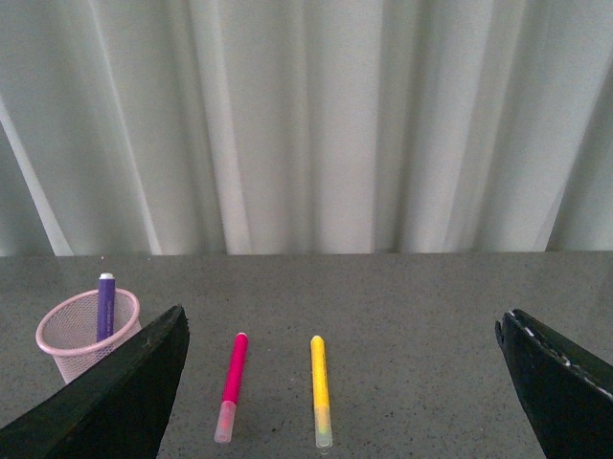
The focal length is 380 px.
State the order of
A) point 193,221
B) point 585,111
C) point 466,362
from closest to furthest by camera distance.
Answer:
point 466,362 → point 585,111 → point 193,221

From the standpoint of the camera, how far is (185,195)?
626 mm

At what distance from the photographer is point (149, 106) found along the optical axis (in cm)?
53.3

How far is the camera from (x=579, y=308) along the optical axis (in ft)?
1.692

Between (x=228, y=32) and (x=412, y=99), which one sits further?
(x=412, y=99)

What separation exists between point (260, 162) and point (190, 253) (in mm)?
226

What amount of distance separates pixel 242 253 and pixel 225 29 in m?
0.347

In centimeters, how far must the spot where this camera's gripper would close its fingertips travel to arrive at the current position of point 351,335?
39.3

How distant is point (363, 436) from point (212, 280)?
1.061 feet

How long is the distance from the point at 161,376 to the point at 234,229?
0.564 meters

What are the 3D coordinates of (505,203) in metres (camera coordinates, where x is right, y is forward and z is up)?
(0.328, 0.627, 0.051)

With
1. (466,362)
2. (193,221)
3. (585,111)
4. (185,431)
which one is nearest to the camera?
(185,431)

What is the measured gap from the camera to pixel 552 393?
0.080 m

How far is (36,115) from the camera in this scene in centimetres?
54.2

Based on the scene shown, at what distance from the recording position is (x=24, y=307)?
537mm

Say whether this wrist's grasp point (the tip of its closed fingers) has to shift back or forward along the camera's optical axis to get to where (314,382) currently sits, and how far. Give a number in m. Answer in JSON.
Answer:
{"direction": "forward", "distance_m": 0.303}

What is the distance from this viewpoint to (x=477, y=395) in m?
0.396

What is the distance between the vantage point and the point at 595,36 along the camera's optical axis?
0.482m

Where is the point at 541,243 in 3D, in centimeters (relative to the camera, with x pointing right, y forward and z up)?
(40.3, 65.0, -1.6)

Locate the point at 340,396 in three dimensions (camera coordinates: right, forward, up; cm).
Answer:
(3.5, 39.8, -17.0)

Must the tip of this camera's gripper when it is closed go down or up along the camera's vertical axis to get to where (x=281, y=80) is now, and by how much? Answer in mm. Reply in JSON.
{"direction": "up", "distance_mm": 235}

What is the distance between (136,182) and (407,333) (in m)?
0.449

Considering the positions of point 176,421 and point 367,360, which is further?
point 367,360

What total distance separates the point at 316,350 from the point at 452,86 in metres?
0.398

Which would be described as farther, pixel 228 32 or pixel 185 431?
pixel 228 32

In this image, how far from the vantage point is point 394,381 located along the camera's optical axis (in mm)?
414

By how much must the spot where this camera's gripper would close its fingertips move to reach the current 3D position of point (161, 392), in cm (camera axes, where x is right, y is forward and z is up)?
(-4.0, -1.5, -1.3)
